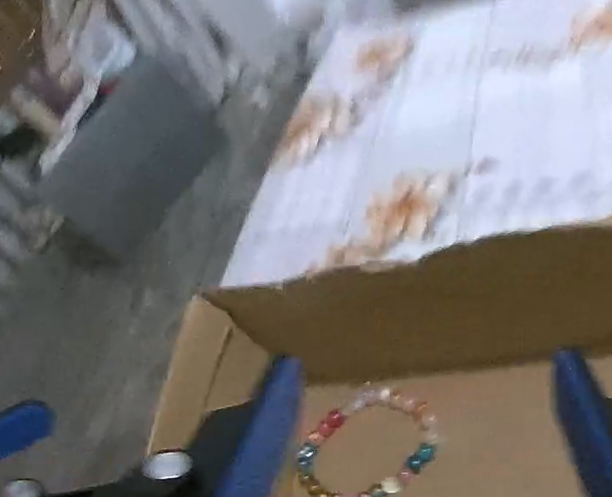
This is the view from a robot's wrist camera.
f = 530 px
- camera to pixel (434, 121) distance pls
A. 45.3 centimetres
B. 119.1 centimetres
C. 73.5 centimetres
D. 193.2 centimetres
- A
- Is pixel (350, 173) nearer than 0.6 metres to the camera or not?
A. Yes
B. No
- A
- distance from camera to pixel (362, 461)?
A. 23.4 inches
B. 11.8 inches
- B
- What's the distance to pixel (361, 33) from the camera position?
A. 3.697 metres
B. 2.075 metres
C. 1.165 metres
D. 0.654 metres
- D
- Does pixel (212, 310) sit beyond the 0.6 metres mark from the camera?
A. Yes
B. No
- B
